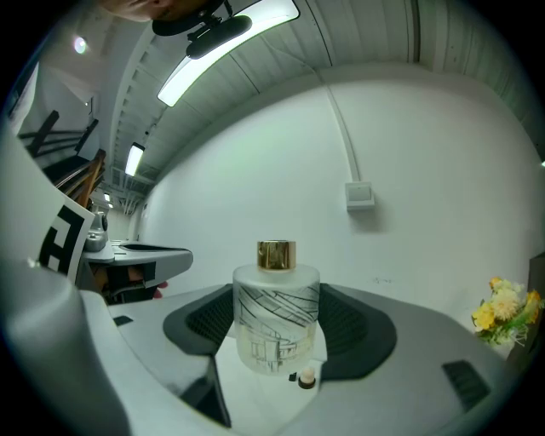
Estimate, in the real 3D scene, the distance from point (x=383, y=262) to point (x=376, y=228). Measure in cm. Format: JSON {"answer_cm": 10.5}
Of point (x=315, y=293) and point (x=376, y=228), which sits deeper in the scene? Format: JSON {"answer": "point (x=376, y=228)"}
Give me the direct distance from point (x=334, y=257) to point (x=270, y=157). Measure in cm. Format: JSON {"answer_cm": 53.0}
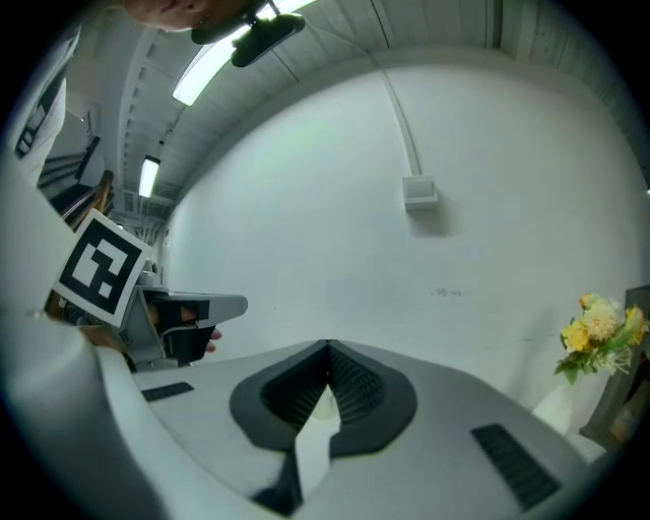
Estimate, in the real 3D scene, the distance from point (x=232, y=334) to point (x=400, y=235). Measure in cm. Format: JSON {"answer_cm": 89.2}
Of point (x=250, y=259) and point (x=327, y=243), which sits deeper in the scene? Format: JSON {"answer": "point (x=250, y=259)"}
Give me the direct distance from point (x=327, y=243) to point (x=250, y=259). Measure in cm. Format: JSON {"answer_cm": 39.3}
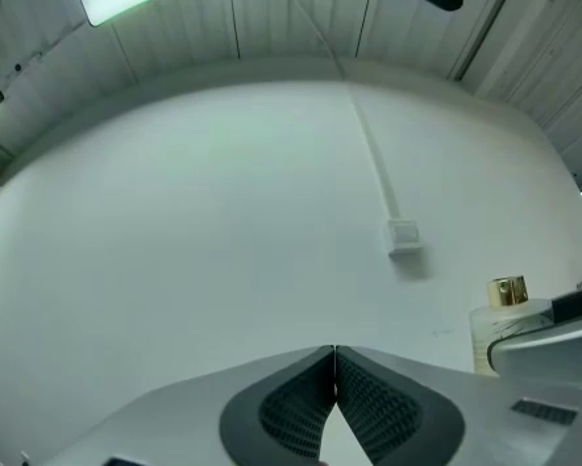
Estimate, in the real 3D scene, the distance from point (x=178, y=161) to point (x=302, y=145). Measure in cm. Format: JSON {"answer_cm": 42.1}
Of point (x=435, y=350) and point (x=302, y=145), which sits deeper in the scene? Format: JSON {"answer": "point (x=302, y=145)"}
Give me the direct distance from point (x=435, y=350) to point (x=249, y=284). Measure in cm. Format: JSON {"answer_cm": 47.5}
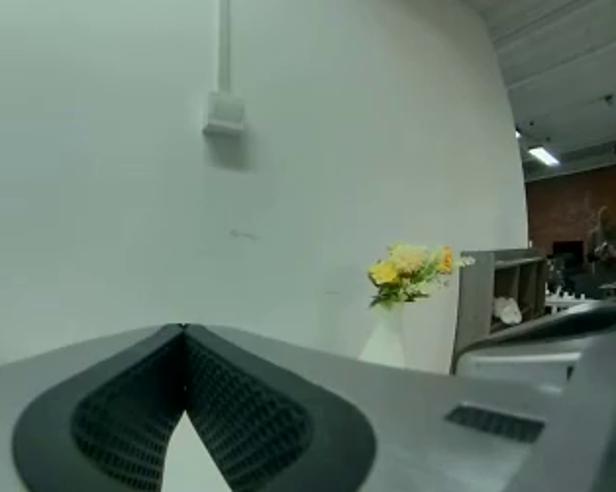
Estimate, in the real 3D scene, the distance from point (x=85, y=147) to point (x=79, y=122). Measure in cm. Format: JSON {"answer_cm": 5.5}
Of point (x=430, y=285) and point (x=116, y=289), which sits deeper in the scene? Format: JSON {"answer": "point (x=430, y=285)"}
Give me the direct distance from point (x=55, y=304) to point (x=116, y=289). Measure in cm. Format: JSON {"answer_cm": 11.9}
